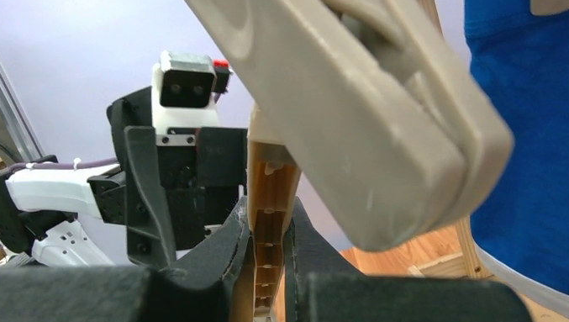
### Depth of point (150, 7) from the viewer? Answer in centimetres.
That's 69.7 cm.

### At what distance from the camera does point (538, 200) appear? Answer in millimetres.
207 mm from the camera.

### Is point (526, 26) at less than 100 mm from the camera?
Nope

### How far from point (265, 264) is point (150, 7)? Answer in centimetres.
About 71.3 cm apart.

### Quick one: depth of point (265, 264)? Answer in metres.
0.118 m.

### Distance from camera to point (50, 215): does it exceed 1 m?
Nope

